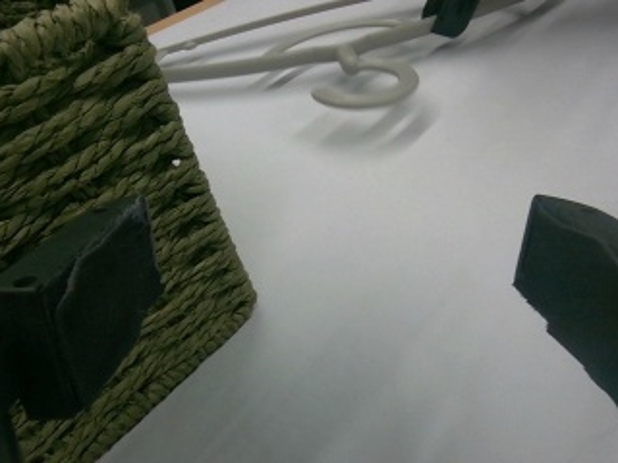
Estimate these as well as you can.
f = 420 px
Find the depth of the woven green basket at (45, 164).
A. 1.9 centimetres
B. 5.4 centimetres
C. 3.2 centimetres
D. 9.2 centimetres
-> D.
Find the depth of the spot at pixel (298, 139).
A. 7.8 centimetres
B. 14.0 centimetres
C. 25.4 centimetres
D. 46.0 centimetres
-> C.
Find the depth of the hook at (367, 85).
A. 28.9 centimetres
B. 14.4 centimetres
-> A.
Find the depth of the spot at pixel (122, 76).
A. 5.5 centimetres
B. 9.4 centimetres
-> B.
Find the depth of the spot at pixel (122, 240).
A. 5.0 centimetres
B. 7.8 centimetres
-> B.
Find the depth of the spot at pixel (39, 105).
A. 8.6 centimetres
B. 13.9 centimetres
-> A.
